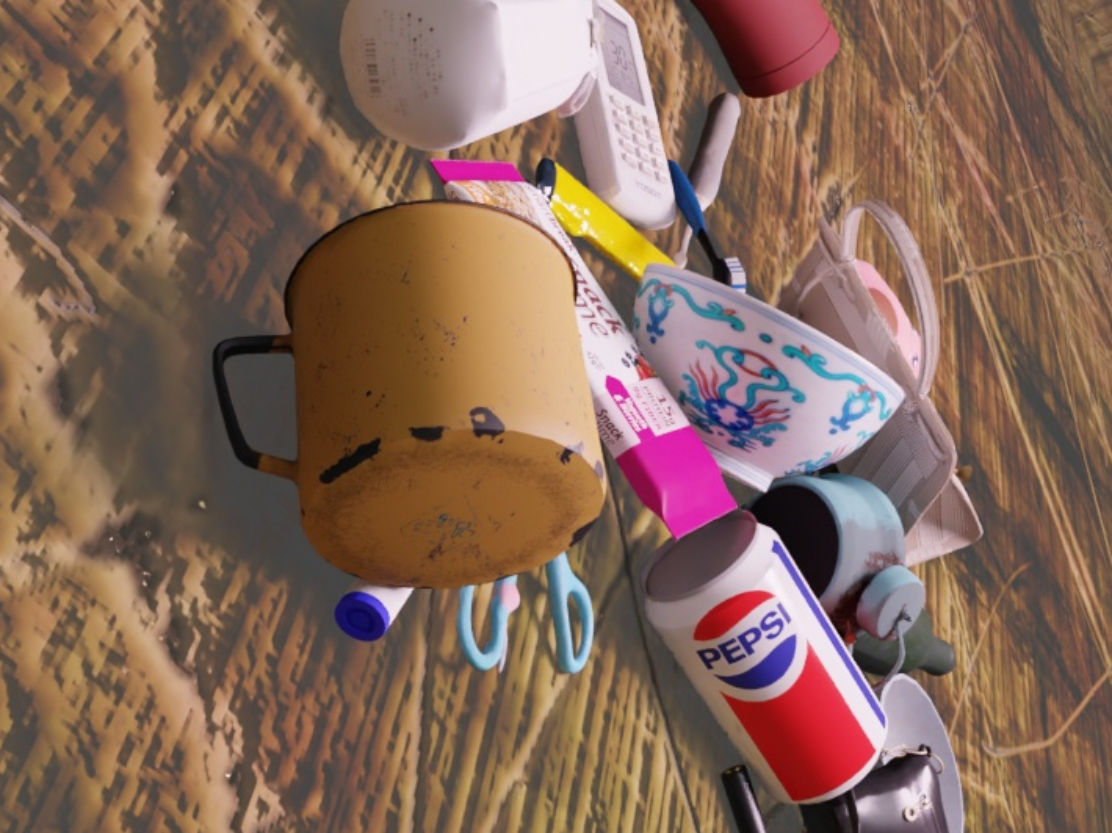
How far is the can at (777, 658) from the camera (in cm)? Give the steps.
Opposite edges: (685, 534), (846, 791)
Real size ≈ 14.2 cm
Apparent size = √((846 - 685)² + (791 - 534)²) = 303 px
Focal length ≈ 1440 px
Depth = focal length · real size / apparent size = 1440 · 14.2 / 303 = 67.5 cm
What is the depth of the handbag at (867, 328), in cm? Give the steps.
Opposite edges: (826, 221), (948, 554)
Real size ≈ 19.3 cm
Apparent size = √((948 - 826)² + (554 - 221)²) = 355 px
Depth = focal length · real size / apparent size = 1440 · 19.3 / 355 = 78.3 cm
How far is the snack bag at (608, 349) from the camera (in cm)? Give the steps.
Opposite edges: (472, 160), (705, 525)
Real size ≈ 19.4 cm
Apparent size = √((705 - 472)² + (525 - 160)²) = 433 px
Depth = focal length · real size / apparent size = 1440 · 19.4 / 433 = 64.5 cm
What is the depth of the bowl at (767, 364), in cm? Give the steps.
Opposite edges: (637, 287), (882, 427)
Real size ≈ 14.0 cm
Apparent size = √((882 - 637)² + (427 - 287)²) = 282 px
Depth = focal length · real size / apparent size = 1440 · 14.0 / 282 = 71.5 cm
